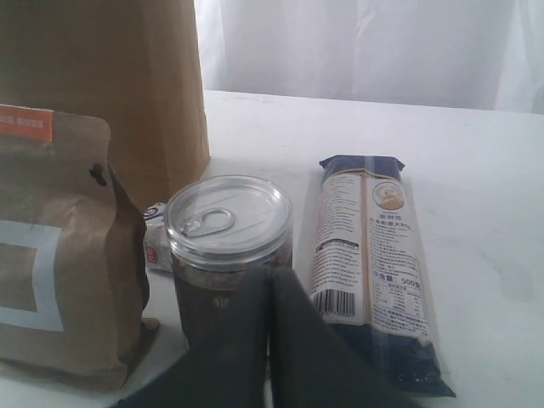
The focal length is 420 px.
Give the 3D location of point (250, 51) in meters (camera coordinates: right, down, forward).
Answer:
(-0.039, -0.257, 0.797)

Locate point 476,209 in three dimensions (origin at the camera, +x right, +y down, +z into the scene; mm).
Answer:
(224, 25, 460)

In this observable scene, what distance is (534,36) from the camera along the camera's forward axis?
690 mm

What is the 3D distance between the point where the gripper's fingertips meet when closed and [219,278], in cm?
12.5

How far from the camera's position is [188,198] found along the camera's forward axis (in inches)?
10.90

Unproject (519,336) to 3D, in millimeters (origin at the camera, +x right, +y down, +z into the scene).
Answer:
(188, 113, 320)

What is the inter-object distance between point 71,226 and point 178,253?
0.064 meters

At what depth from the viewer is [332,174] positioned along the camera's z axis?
1.563ft

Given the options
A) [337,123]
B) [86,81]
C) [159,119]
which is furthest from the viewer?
[337,123]

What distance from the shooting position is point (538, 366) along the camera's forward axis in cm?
29.8

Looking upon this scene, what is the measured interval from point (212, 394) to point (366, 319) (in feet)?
0.851

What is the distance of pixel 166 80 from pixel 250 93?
48.2 centimetres

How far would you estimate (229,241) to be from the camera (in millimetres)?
241

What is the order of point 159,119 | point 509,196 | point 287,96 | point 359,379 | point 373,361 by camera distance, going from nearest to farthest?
point 359,379, point 373,361, point 159,119, point 509,196, point 287,96

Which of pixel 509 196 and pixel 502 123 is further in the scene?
pixel 502 123

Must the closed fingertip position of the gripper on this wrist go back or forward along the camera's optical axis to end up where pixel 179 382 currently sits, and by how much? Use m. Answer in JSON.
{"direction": "back", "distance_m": 0.056}

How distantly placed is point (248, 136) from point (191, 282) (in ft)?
1.328

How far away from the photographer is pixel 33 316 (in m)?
0.259

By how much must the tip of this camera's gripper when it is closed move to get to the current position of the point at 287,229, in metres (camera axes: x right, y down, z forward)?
(0.011, -0.006, 0.134)

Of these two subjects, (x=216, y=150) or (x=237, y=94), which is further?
(x=237, y=94)

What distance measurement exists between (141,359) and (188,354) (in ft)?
0.872

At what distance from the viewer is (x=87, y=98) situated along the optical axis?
1.121 ft

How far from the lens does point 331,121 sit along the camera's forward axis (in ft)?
2.208

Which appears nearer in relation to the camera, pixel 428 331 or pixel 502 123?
pixel 428 331

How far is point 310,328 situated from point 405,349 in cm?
22.7

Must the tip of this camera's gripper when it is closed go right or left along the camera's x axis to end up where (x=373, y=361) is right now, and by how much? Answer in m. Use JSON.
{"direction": "right", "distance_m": 0.067}

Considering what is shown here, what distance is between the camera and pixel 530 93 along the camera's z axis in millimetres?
733
